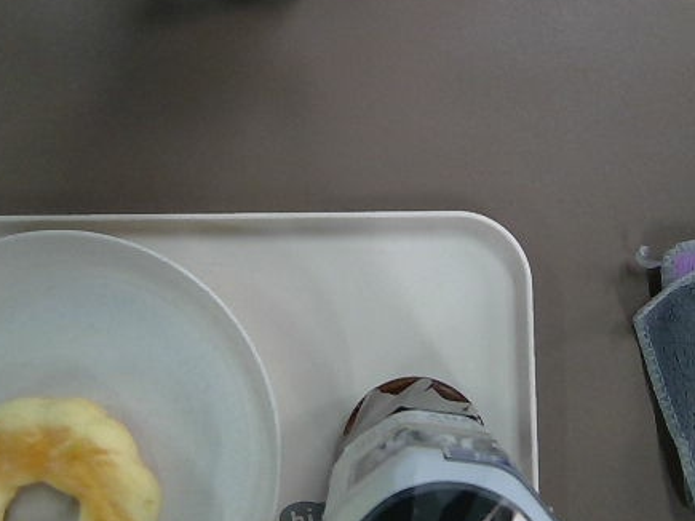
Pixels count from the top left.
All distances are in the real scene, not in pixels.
The spot at pixel (142, 96) lies at a distance from the spot at pixel (572, 149) of about 21 cm.
Comparing the spot at pixel (377, 504) and the spot at pixel (572, 149), the more distant object is the spot at pixel (572, 149).
distance from the spot at pixel (216, 237) to the spot at pixel (587, 385) is roughly 19 cm
From where the picture was taken, the spot at pixel (142, 96) is about 37 cm away.
